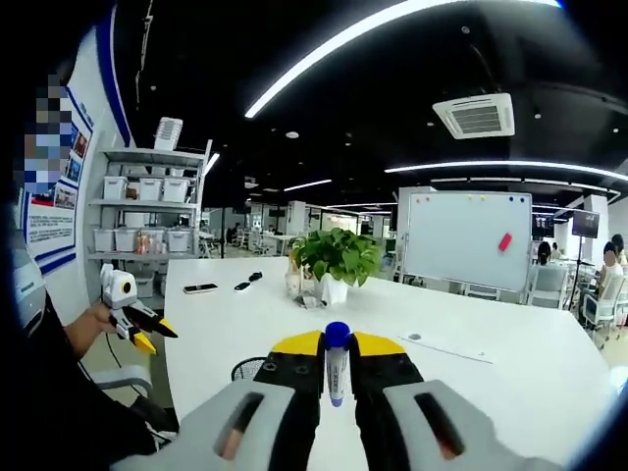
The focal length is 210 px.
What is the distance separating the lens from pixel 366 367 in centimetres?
7.5

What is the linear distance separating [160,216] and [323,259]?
210.13 inches

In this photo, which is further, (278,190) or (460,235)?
(278,190)

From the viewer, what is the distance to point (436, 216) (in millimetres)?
1267

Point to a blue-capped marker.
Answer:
(337, 371)

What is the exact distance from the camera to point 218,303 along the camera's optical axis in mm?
673

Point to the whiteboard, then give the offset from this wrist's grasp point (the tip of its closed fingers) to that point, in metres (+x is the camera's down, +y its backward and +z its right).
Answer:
(466, 238), offset (-0.059, -0.975, 0.858)

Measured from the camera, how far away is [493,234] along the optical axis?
3.170ft

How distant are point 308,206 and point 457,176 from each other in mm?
4059

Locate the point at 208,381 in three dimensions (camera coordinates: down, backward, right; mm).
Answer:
(270, -274, -230)

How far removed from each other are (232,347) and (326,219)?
17.110 ft

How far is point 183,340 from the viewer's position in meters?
0.384

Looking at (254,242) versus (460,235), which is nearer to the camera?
(460,235)

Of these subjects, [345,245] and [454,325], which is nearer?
[454,325]

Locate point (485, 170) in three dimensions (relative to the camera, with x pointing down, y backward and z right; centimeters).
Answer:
(-153.7, -342.9, 345.7)

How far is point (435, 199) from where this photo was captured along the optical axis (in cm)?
127.1

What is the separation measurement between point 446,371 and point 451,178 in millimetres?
5291

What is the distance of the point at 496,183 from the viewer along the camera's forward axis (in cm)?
351.9

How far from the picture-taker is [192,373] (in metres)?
0.280
